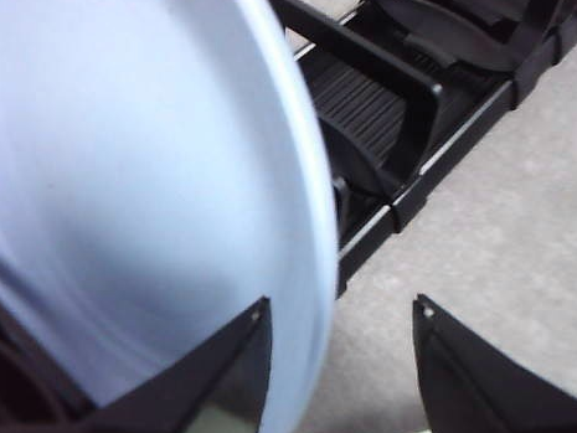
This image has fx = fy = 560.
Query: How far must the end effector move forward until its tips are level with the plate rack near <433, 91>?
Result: 12.1 centimeters
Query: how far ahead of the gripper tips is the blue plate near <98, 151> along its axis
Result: 6.8 centimeters
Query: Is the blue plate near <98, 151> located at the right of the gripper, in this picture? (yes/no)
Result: no
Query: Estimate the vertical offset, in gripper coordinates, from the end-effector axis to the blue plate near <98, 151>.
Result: 2.1 centimeters up
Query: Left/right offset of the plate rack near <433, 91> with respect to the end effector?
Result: 3.8 centimeters right
